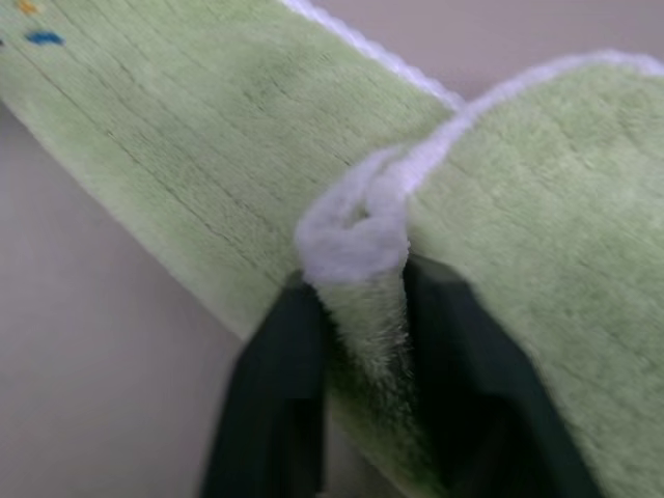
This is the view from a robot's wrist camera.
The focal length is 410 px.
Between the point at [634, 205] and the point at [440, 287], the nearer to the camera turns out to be the point at [440, 287].
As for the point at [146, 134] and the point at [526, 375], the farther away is the point at [146, 134].
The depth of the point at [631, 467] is 7.0 cm.
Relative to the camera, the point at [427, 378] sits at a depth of 6.8 cm.
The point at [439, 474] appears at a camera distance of 6.9 cm.
